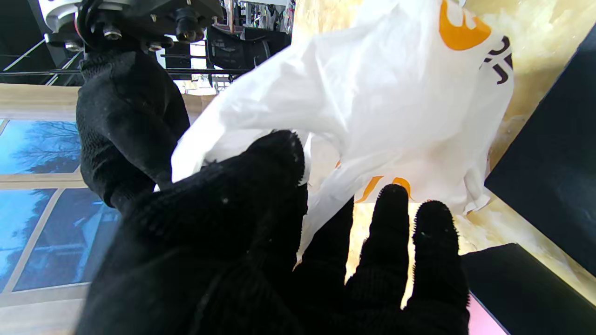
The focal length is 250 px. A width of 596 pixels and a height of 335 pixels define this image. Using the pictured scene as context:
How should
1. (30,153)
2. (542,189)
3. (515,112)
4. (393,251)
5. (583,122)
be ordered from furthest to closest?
(30,153) → (515,112) → (542,189) → (583,122) → (393,251)

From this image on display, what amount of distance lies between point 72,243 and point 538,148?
0.647m

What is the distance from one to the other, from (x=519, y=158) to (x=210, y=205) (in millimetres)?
207

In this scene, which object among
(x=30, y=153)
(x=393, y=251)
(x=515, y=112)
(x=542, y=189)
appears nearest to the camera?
(x=393, y=251)

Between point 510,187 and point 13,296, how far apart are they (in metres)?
0.627

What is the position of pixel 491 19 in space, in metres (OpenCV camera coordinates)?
(0.163, -0.127, 0.208)

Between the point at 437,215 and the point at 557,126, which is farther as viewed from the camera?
the point at 557,126

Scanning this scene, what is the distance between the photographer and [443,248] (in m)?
0.113

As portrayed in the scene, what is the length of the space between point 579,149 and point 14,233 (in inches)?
29.16

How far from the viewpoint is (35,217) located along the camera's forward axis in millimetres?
480

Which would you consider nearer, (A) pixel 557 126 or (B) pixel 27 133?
(A) pixel 557 126

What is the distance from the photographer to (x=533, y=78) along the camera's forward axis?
18.3cm

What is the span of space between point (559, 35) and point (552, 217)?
0.122 metres

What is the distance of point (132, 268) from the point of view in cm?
5.0

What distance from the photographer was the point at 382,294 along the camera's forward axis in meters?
0.103

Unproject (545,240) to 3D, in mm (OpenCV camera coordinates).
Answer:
(181, 50, 182)

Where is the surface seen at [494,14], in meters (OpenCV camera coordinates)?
(0.163, -0.130, 0.206)

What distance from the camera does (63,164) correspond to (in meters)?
0.613

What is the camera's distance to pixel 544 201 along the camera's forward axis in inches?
6.27

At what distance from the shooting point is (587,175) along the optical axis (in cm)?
13.9

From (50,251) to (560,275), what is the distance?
0.668m

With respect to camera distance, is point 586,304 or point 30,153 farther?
point 30,153

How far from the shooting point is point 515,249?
19.5 cm
